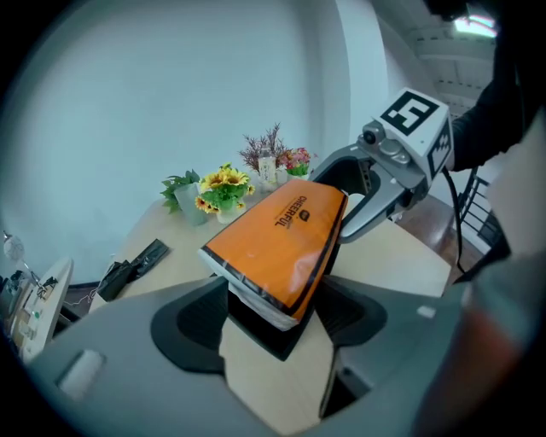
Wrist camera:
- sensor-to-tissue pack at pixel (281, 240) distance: 0.096 meters
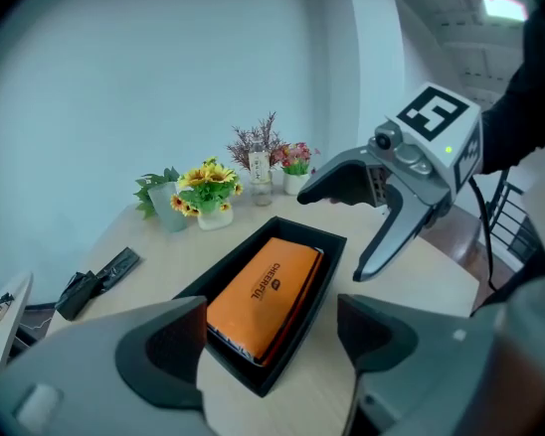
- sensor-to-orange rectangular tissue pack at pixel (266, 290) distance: 0.154 meters
